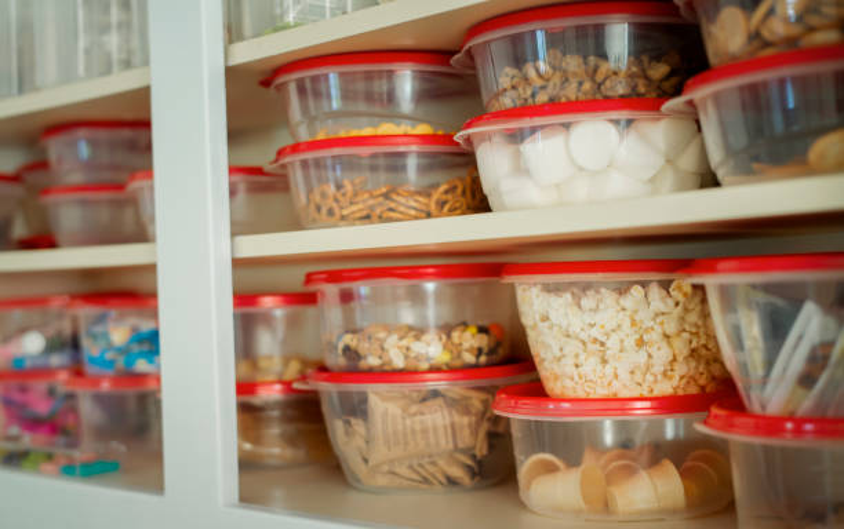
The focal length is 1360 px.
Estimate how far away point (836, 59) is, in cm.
86.5
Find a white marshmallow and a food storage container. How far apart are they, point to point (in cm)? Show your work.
White marshmallow: at (593, 143), depth ~ 99.1 cm
Food storage container: at (584, 153), depth ~ 99.3 cm
Gap across the image ~ 1.0 cm
Depth gap = 99.3 - 99.1 = 0.2 cm
Distance = sqrt(gap across the image**2 + depth gap**2) = sqrt(1.0**2 + 0.2**2) = 1.0 cm
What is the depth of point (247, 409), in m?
1.312
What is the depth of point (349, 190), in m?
1.143
